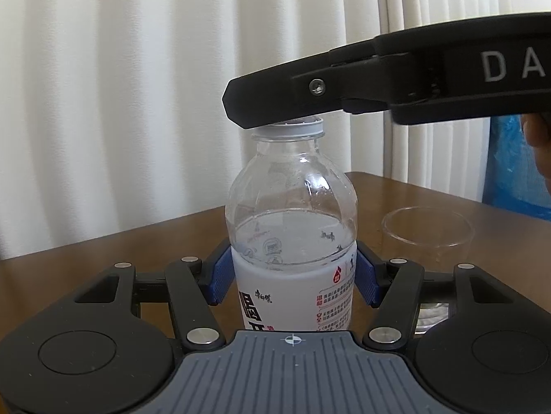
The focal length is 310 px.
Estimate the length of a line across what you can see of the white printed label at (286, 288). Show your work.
Real size ≈ 4.8 cm
Edges: (238, 291), (353, 285)
Size in the image = √((353 - 238)² + (291 - 285)²) = 115 px
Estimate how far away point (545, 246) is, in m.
0.303
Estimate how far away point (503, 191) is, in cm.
120.3
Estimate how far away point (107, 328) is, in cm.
5.7
